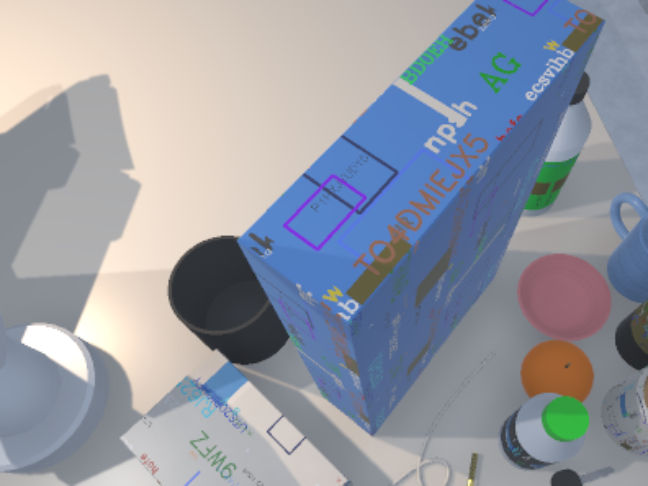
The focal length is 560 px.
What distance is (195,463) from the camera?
0.444 metres

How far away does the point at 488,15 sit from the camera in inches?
10.84

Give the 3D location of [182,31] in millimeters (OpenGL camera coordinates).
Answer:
(-172, 260, -746)

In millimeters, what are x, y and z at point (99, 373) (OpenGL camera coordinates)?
(-202, -120, -529)

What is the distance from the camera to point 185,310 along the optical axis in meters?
0.506

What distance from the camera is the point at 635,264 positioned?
0.484 metres

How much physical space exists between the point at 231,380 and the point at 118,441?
136mm

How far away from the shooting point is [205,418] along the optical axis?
45.9cm

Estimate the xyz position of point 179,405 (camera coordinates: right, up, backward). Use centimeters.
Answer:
(-11.7, -13.3, -46.7)

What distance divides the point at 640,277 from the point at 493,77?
33.4cm

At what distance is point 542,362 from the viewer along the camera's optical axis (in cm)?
45.6

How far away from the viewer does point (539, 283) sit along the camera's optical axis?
1.769 feet

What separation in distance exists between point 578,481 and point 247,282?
36.3cm

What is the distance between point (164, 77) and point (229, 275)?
29.3cm

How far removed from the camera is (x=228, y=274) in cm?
55.5

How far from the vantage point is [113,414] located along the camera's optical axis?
53.3cm
